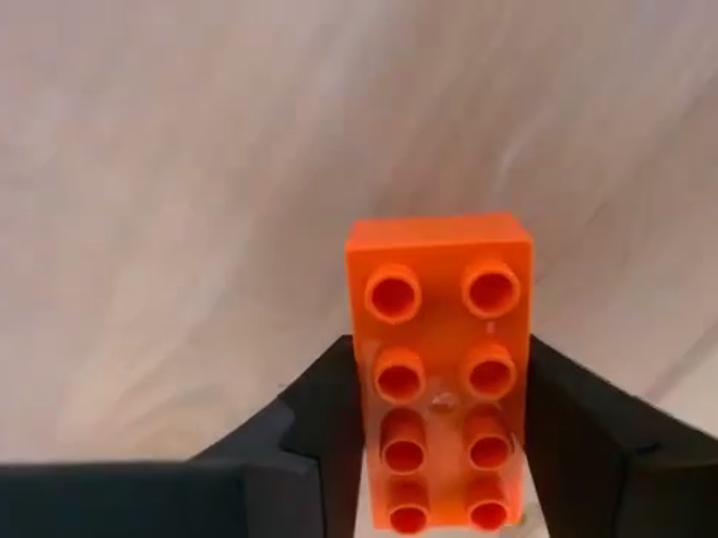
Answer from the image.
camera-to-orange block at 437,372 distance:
3.3 inches
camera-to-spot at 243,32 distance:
4.0 inches
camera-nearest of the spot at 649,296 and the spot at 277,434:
The spot at 277,434
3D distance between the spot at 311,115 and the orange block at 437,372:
2.4 inches
